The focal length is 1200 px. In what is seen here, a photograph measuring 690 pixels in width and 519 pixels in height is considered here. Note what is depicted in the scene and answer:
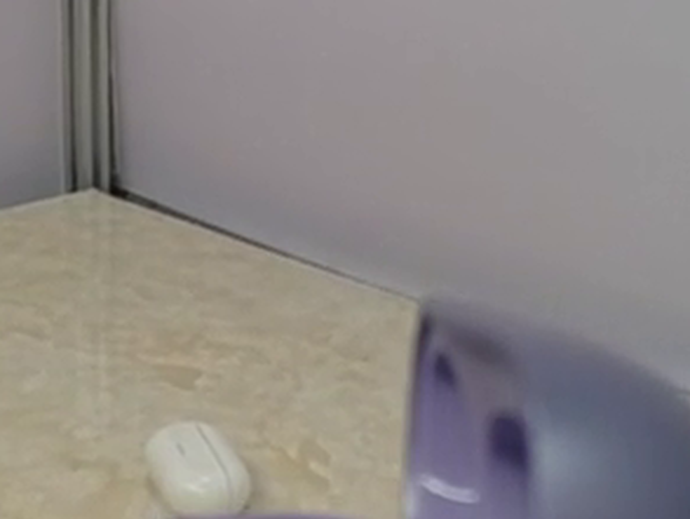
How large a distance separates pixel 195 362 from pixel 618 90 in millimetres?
297

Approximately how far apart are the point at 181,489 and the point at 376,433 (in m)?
0.129

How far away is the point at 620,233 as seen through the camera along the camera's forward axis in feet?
2.388

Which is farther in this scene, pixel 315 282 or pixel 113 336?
pixel 315 282

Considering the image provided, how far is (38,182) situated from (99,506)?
0.561 meters

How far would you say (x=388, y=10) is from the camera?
2.654ft

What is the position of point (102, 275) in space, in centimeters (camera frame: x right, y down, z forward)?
(-16.6, 1.2, 80.8)

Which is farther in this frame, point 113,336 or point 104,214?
point 104,214

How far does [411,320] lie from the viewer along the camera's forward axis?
0.758 m

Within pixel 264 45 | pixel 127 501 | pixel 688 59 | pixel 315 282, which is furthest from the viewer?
pixel 264 45

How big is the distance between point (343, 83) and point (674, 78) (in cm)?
25.8

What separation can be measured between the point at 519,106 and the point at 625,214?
0.097 meters

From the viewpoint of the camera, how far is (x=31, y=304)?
0.755 metres

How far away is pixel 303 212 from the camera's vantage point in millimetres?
906

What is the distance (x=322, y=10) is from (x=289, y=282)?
0.199 meters

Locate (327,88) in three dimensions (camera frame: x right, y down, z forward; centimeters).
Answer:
(-1.2, -12.4, 86.3)

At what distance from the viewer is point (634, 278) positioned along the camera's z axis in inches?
28.68

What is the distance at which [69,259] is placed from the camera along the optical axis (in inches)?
33.03

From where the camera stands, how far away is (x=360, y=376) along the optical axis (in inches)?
26.55

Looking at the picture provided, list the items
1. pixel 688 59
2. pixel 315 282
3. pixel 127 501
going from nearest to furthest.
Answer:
pixel 127 501, pixel 688 59, pixel 315 282

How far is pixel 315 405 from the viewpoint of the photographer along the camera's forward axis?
0.639m

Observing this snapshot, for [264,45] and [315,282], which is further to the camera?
[264,45]

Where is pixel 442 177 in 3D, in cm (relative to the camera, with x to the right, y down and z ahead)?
(6.6, -5.5, 81.0)
